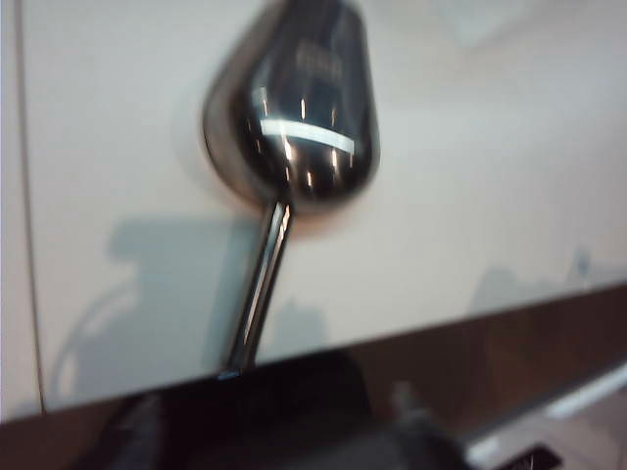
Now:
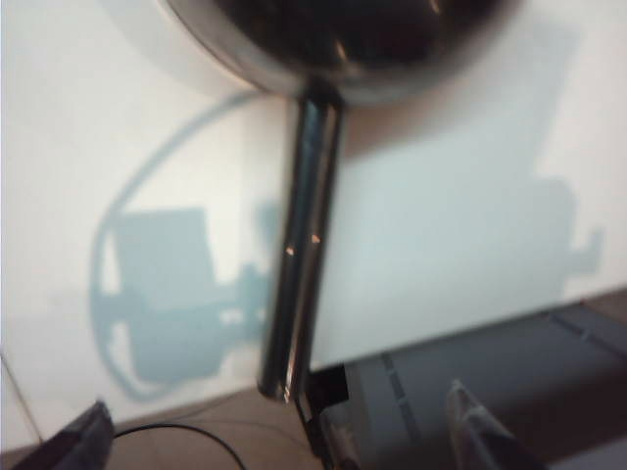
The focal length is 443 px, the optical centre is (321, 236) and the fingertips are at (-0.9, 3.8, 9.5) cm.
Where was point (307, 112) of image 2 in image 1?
[275, 210]
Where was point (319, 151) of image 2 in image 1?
[280, 230]
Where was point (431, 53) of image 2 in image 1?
[336, 191]
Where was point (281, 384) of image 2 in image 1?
[239, 356]
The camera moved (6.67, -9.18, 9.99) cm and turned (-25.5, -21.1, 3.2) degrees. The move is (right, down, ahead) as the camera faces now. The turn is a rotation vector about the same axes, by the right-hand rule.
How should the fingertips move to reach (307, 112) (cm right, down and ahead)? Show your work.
Match in image 1: (275, 210)
Lens distortion: small
With the camera's turn undone = (275, 210) rotated by (25.5, 21.1, -3.2) degrees = (441, -17)
Parallax in x = 441 − 307 = 134 px
Pixels from centre = 441 − 321 = 120 px
Depth = (focal length × move right − pixels from centre × move ahead) ÷ parallax = (443 × 6.67 − 120 × 9.99) ÷ 134 = (2954.81 − 1198.8) ÷ 134 = 1756.01 ÷ 134 = 13.1 cm
Right of the camera = (x − centre x) × depth ÷ focal length = (307 − 321) × 13.1 ÷ 443 = -0.4 cm
Down from the camera = (y − centre y) × depth ÷ focal length = (112 − 236) × 13.1 ÷ 443 = -3.7 cm
Offset = (right, down, depth) − fingertips = (-0.4, -3.7, 13.1) − (-0.9, 3.8, 9.5) = (0.5, -7.5, 3.6) cm
Is that point where the fingertips would close? no
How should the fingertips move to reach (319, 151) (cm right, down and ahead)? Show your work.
Match in image 1: (280, 230)
Lens distortion: small
With the camera's turn undone = (280, 230) rotated by (25.5, 21.1, -3.2) degrees = (448, 8)
Parallax in y = 8 − 151 = -143 px
Pixels from centre = 8 − 236 = -228 px
Depth = (focal length × move down − pixels from centre × move ahead) ÷ parallax = (443 × (-9.18) − (-228) × 9.99) ÷ (-143) = (-4066.74 − (-2277.72)) ÷ (-143) = -1789.02 ÷ (-143) = 12.5 cm
Right of the camera = (x − centre x) × depth ÷ focal length = (319 − 321) × 12.5 ÷ 443 = -0.1 cm
Down from the camera = (y − centre y) × depth ÷ focal length = (151 − 236) × 12.5 ÷ 443 = -2.4 cm
Offset = (right, down, depth) − fingertips = (-0.1, -2.4, 12.5) − (-0.9, 3.8, 9.5) = (0.8, -6.2, 3.0) cm
Is that point where the fingertips would close? no
